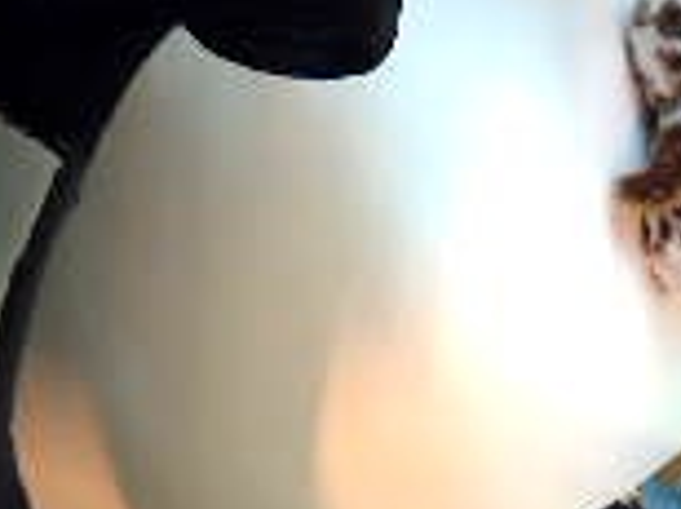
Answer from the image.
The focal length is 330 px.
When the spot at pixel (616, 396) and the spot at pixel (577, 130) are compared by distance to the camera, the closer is the spot at pixel (577, 130).
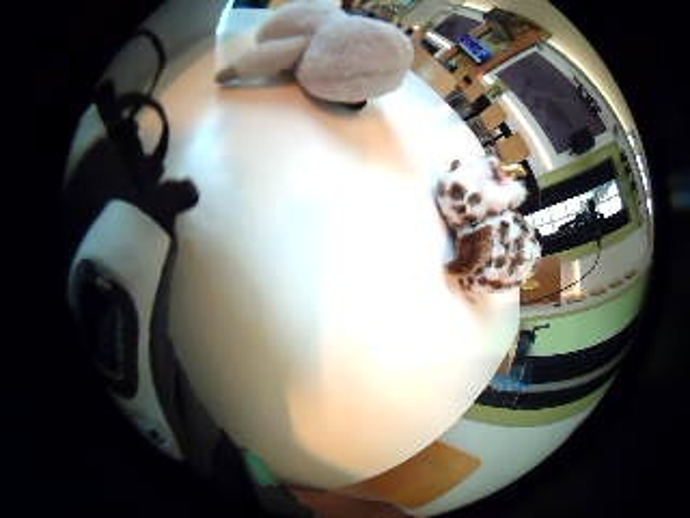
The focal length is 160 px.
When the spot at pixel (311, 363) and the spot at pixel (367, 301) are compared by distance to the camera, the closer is the spot at pixel (311, 363).
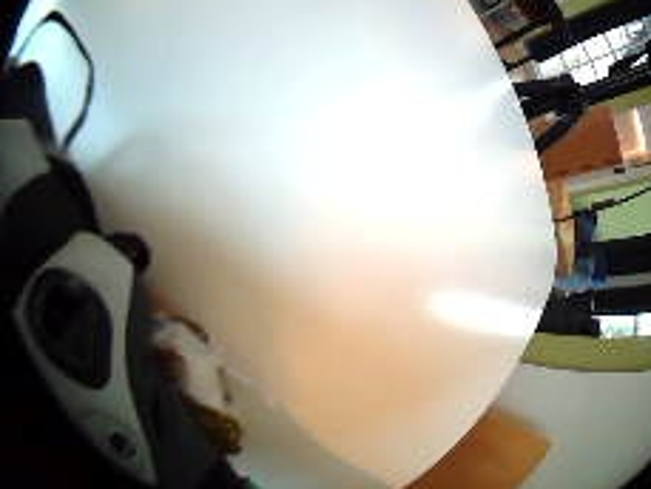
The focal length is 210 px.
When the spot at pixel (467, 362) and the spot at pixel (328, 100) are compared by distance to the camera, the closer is the spot at pixel (328, 100).
